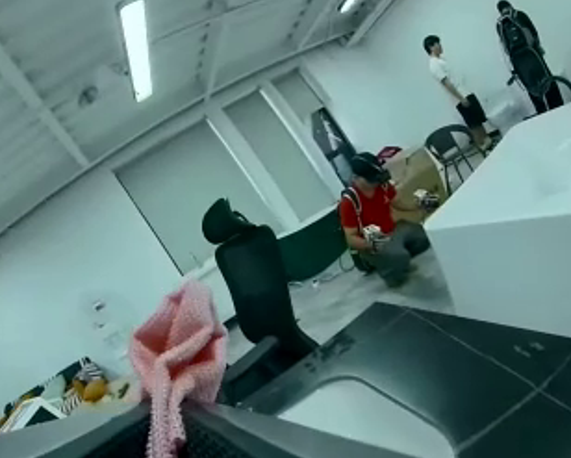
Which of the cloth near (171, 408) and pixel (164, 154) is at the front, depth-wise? The cloth near (171, 408) is the nearer one.
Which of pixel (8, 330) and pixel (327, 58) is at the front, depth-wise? Pixel (8, 330) is the nearer one.
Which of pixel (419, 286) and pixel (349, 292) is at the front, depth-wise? Pixel (419, 286) is the nearer one.
